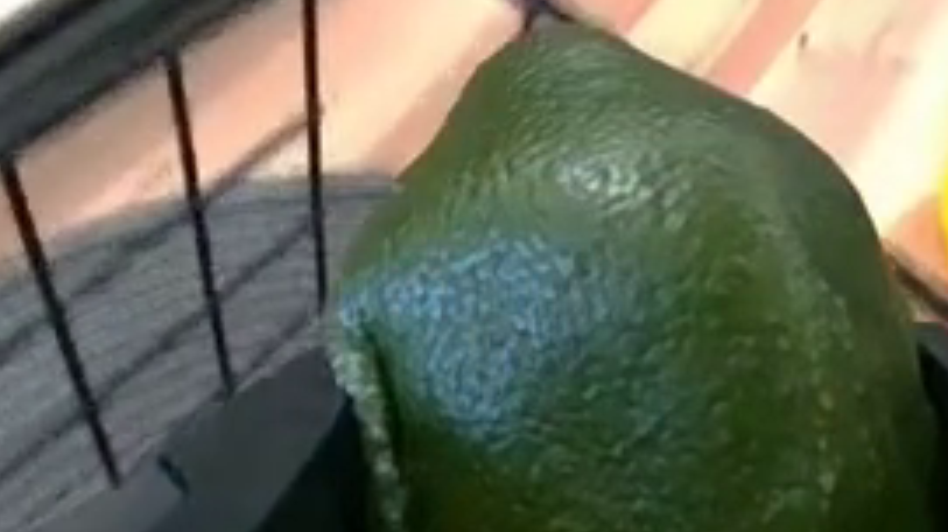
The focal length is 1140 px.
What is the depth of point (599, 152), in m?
0.087
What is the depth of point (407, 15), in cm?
35.1
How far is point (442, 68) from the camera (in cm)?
34.3
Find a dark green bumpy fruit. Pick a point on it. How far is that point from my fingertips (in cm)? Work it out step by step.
Where the fingertips would meet: pixel (672, 376), depth: about 11.0 cm
Dark green bumpy fruit: pixel (624, 358), depth: about 8.1 cm
Forward = object depth - fingertip depth = 8.1 - 11.0 = -2.9 cm
Right of the fingertips: about -0.6 cm
Down from the fingertips: about -0.6 cm
Straight-line distance = sqrt(forward^2 + right^2 + down^2) = sqrt((-2.9)^2 + (-0.6)^2 + (-0.6)^2) = 3.0 cm
